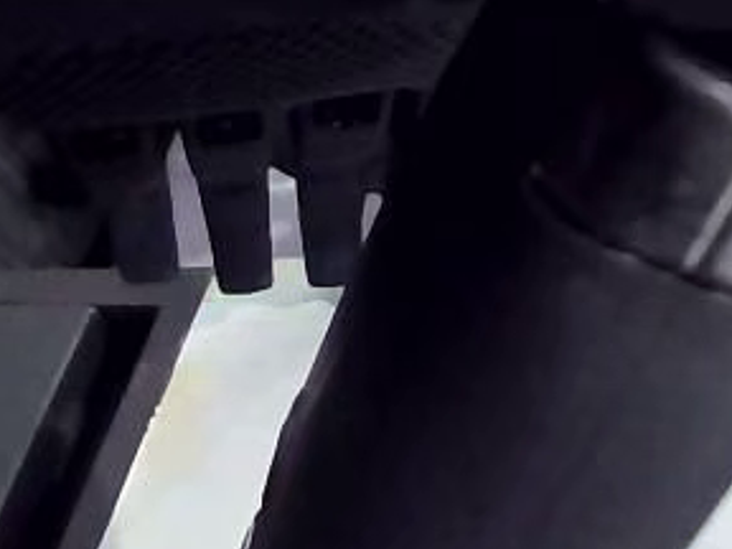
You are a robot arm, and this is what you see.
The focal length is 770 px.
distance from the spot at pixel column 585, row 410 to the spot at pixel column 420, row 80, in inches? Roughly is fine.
Just about 2 in.
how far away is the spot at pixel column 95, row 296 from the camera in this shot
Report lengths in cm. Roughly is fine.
It's roughly 24 cm from the lens.
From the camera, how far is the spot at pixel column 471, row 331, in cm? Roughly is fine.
Its depth is about 5 cm.
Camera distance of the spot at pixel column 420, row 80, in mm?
The depth is 83 mm.
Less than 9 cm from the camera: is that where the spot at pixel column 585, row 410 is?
yes
